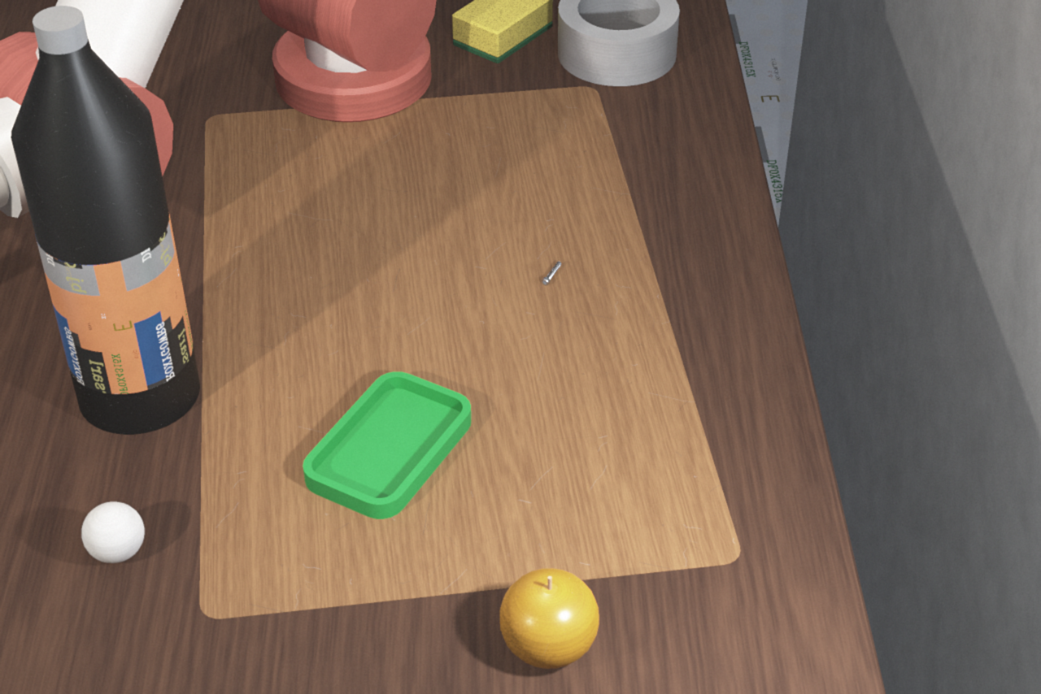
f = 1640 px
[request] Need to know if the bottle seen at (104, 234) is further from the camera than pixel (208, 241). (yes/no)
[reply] no
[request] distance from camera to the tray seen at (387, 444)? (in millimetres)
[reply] Somewhere near 1150 millimetres.
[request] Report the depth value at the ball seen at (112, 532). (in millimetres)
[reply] Close to 1048 millimetres.
